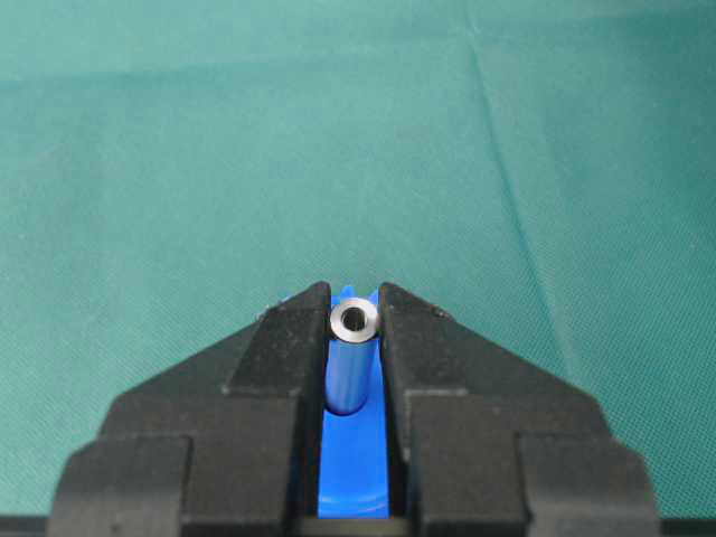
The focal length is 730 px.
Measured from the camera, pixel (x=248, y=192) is 285mm away.
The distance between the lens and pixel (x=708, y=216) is 283mm.
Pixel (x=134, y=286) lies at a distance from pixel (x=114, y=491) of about 196mm.
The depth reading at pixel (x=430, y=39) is 322mm.
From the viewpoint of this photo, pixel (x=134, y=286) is 265mm away.
